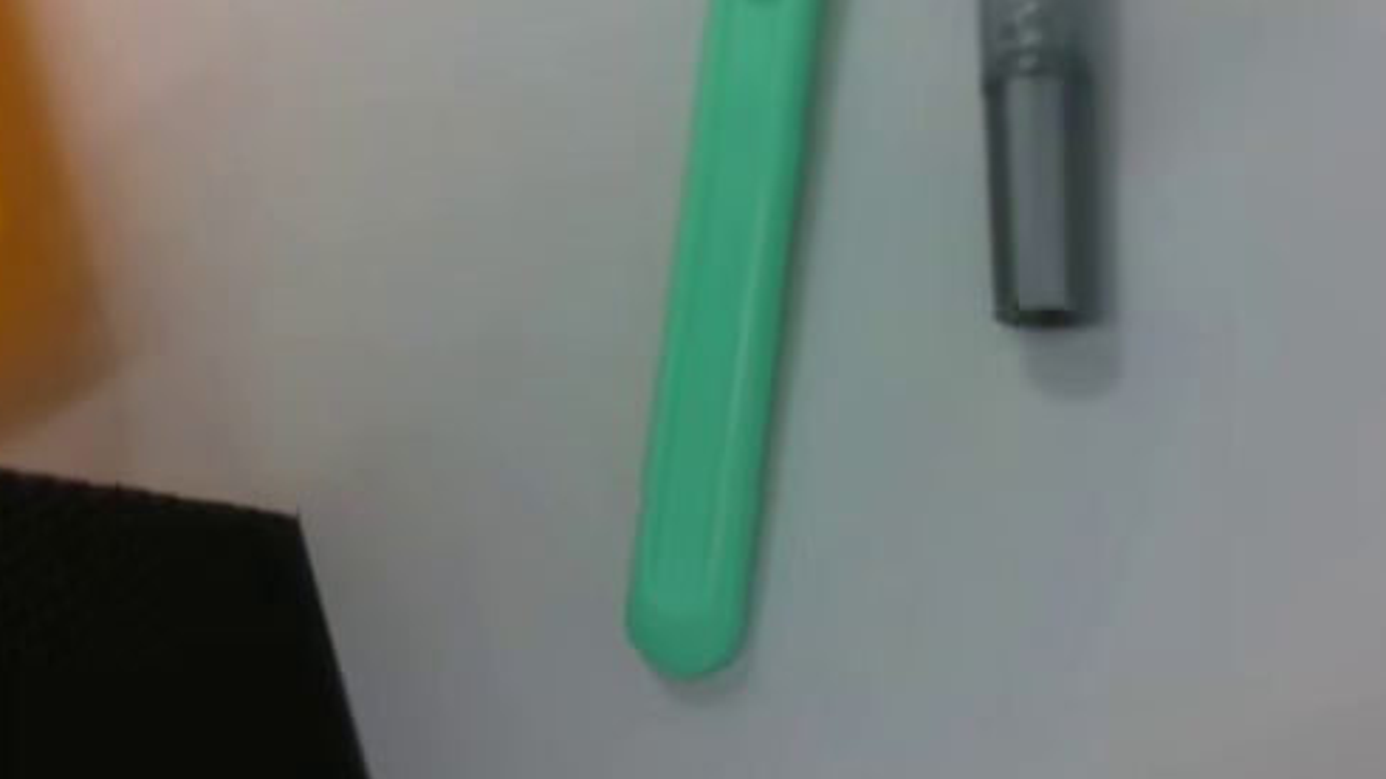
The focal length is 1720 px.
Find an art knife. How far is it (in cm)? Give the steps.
Pixel: (729, 241)
Endpoints: (680, 198), (798, 213)
Apparent size = √((798 - 680)² + (213 - 198)²) = 119 px
Physical size ≈ 1.6 cm
Distance from the camera = focal length · physical size / apparent size = 1720 · 1.6 / 119 = 23.1 cm
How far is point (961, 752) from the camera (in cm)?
20.9
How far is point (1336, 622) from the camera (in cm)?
19.5
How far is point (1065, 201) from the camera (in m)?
0.208
